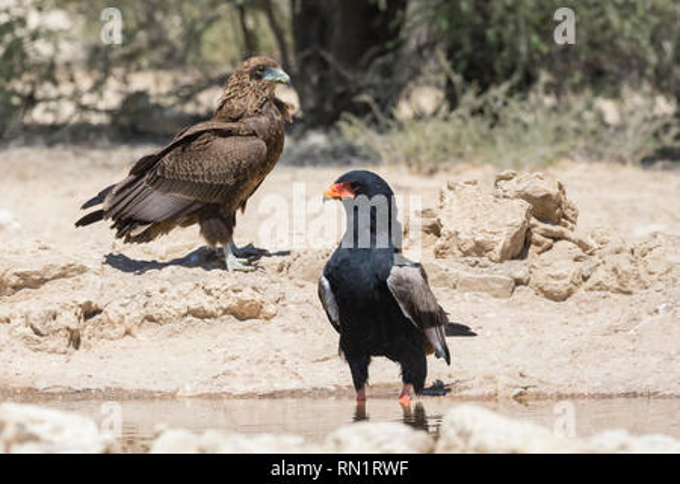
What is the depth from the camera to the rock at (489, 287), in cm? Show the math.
Edge pixels: (458, 279), (514, 289)
True span across the view ≈ 36.5 cm
Span in pixels = √((514 - 458)² + (289 - 279)²) = 57 px
Focal length ≈ 2650 px
Distance = focal length × true span / span in pixels = 2650 × 36.5 / 57 = 1696.9 cm
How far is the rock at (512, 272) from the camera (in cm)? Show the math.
Edge pixels: (497, 271), (529, 271)
True span across the view ≈ 20.7 cm
Span in pixels = 529 - 497 = 32 px
Distance = focal length × true span / span in pixels = 2650 × 20.7 / 32 = 1714.2 cm
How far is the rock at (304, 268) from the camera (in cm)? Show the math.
Edge pixels: (277, 271), (331, 250)
True span across the view ≈ 37.6 cm
Span in pixels = √((331 - 277)² + (271 - 250)²) = 58 px
Distance = focal length × true span / span in pixels = 2650 × 37.6 / 58 = 1717.9 cm
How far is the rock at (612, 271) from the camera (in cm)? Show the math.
Edge pixels: (588, 277), (647, 282)
True span across the view ≈ 37.4 cm
Span in pixels = √((647 - 588)² + (282 - 277)²) = 59 px
Distance = focal length × true span / span in pixels = 2650 × 37.4 / 59 = 1679.8 cm
